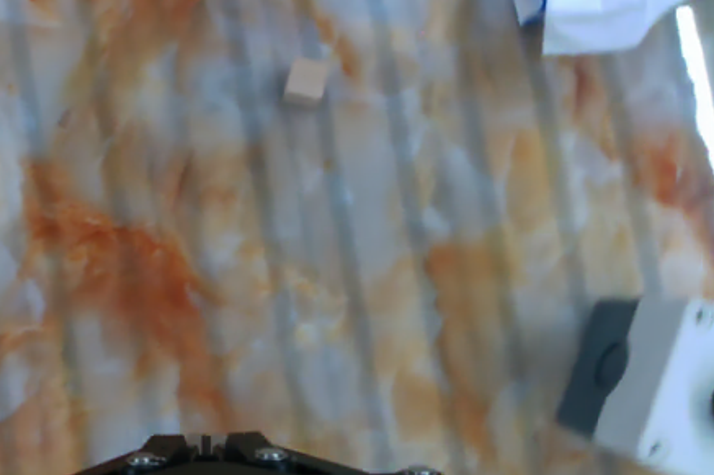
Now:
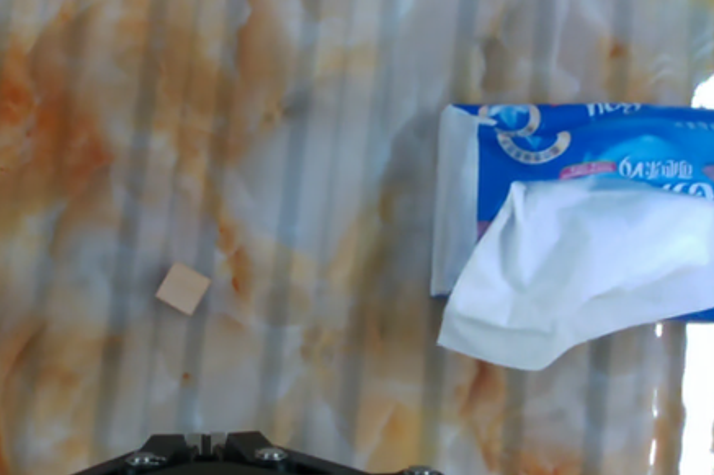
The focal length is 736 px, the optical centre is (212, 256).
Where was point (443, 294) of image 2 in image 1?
[532, 17]
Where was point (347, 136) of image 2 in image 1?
out of view
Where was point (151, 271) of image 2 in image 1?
[269, 80]
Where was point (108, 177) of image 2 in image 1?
[206, 9]
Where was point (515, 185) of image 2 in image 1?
out of view
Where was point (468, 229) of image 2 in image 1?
out of view
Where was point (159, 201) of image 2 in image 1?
[257, 17]
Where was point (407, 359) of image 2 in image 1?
[516, 88]
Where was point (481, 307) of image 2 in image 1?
[574, 4]
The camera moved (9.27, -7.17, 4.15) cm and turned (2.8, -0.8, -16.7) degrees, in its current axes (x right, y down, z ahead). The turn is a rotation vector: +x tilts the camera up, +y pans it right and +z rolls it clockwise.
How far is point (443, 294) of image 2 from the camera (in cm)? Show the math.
In image 1: (532, 17)
Lens distortion: small
Corrected for the turn = (532, 17) rotated by (-2.8, 0.8, 16.7) degrees = (590, 157)
Parallax in x = 590 - 443 = 147 px
Pixels from centre = 590 - 212 = 378 px
Depth = (focal length * move right - pixels from centre * move ahead) / parallax = (736 * 9.27 - 378 * 4.15) / 147 = (6822.72 - 1568.7) / 147 = 5254.02 / 147 = 35.7 cm
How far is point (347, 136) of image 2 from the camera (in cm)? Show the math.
In image 1: out of view, so can't triangulate
Estimated depth: about 38.0 cm
